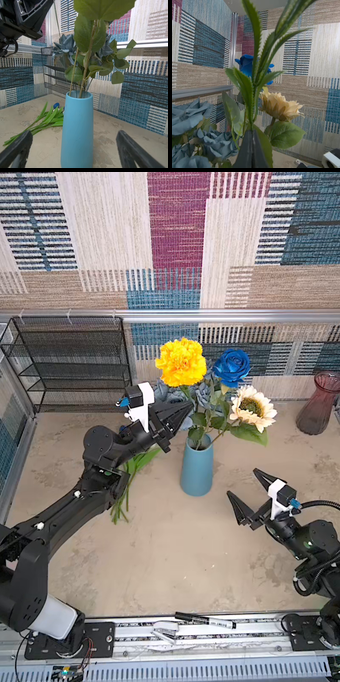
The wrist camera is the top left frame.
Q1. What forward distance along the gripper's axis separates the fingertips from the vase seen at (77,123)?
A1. 0.099 meters

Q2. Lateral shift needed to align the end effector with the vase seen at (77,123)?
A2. Right by 0.010 meters

